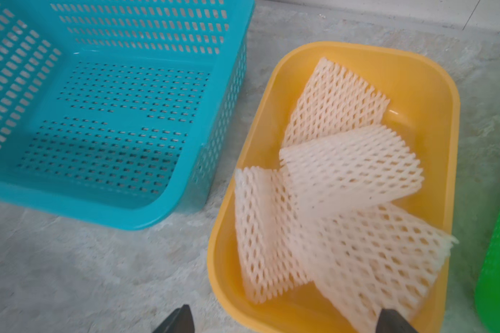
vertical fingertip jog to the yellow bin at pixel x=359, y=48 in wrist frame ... 9.0 centimetres up
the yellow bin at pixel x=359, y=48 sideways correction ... 7.1 centimetres right
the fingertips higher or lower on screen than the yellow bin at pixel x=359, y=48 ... lower
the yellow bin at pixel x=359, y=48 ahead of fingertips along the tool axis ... 20.0 centimetres
